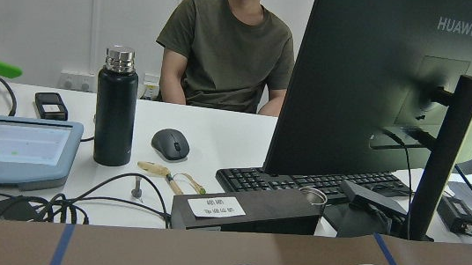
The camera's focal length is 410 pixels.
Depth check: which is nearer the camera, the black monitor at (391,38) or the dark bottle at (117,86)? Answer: the black monitor
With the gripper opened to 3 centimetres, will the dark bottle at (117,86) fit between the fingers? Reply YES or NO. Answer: NO
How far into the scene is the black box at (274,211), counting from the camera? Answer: 0.652 metres
